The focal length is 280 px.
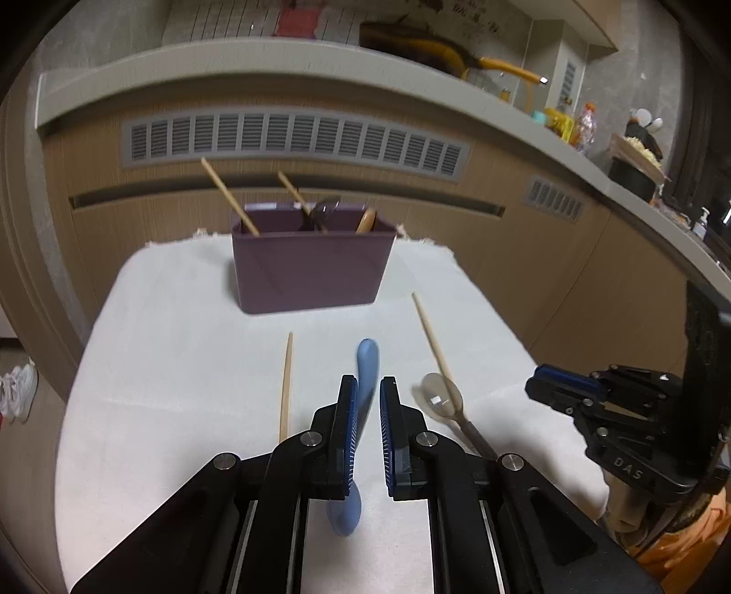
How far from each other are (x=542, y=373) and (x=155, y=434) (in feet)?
1.038

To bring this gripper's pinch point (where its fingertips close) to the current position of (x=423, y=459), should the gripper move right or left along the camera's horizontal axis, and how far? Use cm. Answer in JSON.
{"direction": "right", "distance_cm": 1.8}

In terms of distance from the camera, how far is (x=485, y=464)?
69mm

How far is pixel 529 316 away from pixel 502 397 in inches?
28.56

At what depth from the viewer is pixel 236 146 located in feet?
1.093

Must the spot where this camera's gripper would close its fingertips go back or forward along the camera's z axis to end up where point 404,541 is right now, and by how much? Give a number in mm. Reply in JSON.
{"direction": "forward", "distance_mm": 32}

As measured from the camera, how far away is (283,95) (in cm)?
30.3

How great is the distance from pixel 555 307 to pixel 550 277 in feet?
0.410

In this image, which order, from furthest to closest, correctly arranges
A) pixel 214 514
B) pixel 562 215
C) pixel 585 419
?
pixel 562 215 > pixel 585 419 > pixel 214 514

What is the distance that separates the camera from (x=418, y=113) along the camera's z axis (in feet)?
1.224

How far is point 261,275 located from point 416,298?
22.6 centimetres

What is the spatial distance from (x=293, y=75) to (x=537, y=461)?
57.3 centimetres

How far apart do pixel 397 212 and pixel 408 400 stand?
1.145 ft

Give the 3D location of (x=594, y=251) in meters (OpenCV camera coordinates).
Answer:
(0.717, -0.180, 0.657)

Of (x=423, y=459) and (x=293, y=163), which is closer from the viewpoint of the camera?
(x=423, y=459)

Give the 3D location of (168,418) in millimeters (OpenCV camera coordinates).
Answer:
(-178, 98, 192)

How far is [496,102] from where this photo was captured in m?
0.353

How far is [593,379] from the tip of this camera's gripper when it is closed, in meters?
0.164

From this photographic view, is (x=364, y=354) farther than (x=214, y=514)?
Yes

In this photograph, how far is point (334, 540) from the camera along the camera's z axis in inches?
6.11

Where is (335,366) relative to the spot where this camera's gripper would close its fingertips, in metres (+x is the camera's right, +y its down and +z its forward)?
(-0.032, 0.025, 0.157)

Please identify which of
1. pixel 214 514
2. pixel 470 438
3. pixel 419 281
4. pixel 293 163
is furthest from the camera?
pixel 419 281

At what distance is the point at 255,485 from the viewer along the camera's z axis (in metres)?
0.064

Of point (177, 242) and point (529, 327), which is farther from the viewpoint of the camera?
point (529, 327)

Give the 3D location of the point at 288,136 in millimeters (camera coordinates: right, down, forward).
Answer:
(-116, -256, 349)

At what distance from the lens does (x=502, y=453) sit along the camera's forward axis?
0.780ft

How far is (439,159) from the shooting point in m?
0.440
